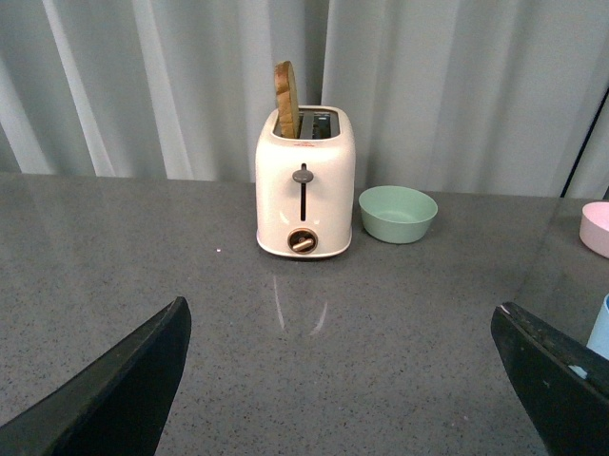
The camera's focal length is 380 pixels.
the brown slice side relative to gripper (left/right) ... left
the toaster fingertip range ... 34.8 cm
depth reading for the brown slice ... 48.6 cm
